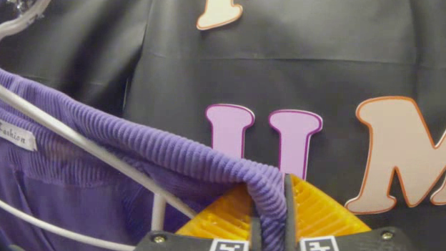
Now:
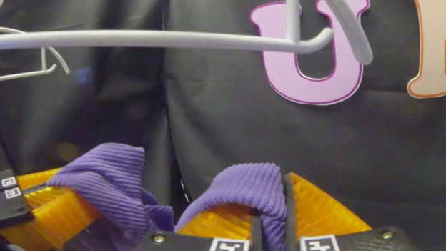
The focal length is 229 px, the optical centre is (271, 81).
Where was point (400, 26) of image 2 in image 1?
[350, 150]
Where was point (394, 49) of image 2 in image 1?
[337, 173]
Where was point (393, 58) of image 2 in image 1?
[334, 181]
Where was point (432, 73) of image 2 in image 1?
[373, 195]
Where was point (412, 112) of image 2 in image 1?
hidden
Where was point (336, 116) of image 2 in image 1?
hidden
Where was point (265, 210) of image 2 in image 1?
on the gripper
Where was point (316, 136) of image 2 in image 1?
hidden
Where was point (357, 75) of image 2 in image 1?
hidden
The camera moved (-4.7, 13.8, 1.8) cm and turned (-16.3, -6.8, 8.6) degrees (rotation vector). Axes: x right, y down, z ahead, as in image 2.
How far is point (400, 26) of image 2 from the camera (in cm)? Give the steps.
Same point in image 1: (350, 150)
Lens distortion: too large to triangulate
Depth by eye ≈ 40.6 cm
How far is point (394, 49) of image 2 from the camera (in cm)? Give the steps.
Same point in image 1: (337, 173)
Lens distortion: too large to triangulate
Depth by eye ≈ 41.9 cm
